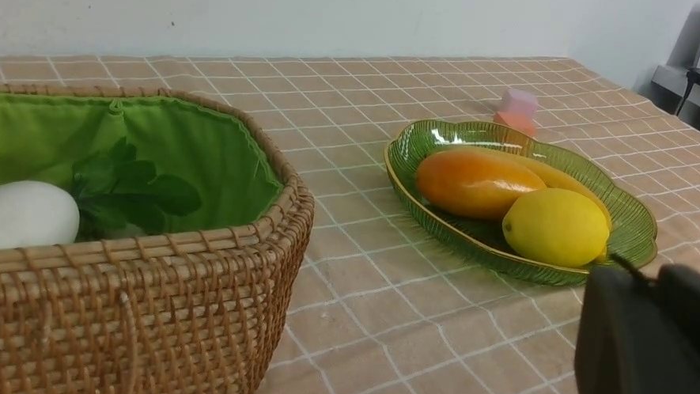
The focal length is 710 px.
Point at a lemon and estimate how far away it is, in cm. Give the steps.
Pixel: (555, 230)
Endpoints: (504, 218), (608, 235)
Size in the image = √((608 − 504)² + (235 − 218)²) = 105 px
Physical size ≈ 8.0 cm
Depth = focal length × physical size ÷ size in the image = 710 × 8.0 ÷ 105 = 54.1 cm
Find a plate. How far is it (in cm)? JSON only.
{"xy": [474, 238], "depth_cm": 60.5}
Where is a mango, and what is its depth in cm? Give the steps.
Pixel: (471, 183)
Endpoints: (471, 217), (486, 155)
Size in the image = √((486 − 471)² + (217 − 155)²) = 64 px
Physical size ≈ 5.6 cm
Depth = focal length × physical size ÷ size in the image = 710 × 5.6 ÷ 64 = 62.1 cm
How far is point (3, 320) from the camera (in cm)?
27.8
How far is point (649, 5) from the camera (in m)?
1.315
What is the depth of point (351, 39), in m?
0.968
